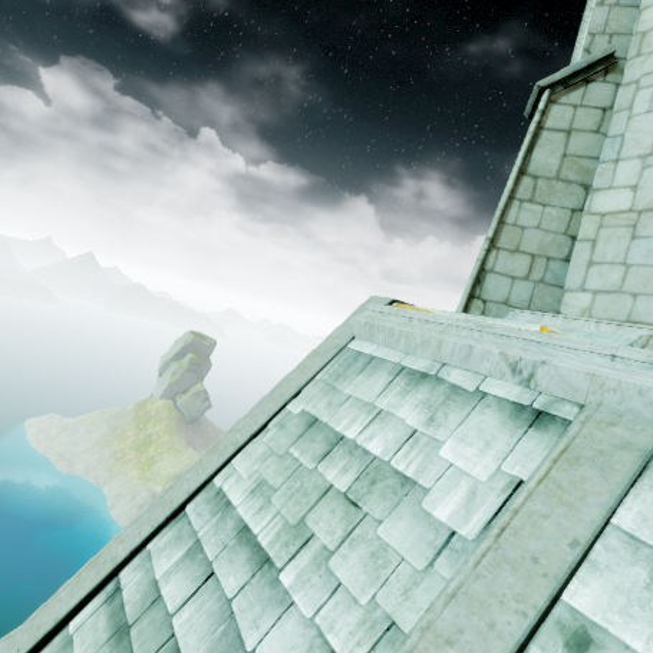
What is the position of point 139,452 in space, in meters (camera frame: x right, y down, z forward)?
(-32.19, 21.63, 77.02)

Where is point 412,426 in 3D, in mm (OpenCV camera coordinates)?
(861, 1025, 4773)

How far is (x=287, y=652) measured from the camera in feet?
11.8

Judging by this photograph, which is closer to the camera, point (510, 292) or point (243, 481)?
point (243, 481)

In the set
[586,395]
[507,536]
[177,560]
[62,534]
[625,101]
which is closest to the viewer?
[507,536]

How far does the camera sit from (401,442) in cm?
468

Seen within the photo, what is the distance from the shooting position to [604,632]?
2.75 meters

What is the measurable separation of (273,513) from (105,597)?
93.3 inches

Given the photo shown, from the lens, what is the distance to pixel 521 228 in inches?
261

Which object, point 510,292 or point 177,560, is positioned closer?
point 177,560

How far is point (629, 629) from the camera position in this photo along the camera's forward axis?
270cm

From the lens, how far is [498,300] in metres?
6.66

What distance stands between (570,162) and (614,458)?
15.2 feet

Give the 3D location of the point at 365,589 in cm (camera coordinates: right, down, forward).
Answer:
(29, 208, 368)

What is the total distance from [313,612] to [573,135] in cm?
669

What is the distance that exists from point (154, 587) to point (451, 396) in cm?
382

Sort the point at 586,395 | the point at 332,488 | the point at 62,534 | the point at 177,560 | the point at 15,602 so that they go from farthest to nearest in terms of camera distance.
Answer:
the point at 62,534 > the point at 15,602 > the point at 177,560 > the point at 332,488 > the point at 586,395

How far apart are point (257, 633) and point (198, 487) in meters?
2.30

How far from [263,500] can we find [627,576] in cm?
338

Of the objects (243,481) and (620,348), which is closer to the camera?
(620,348)

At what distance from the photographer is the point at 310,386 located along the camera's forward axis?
638 cm

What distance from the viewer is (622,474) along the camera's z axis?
3.33 metres

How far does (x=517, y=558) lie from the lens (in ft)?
10.6
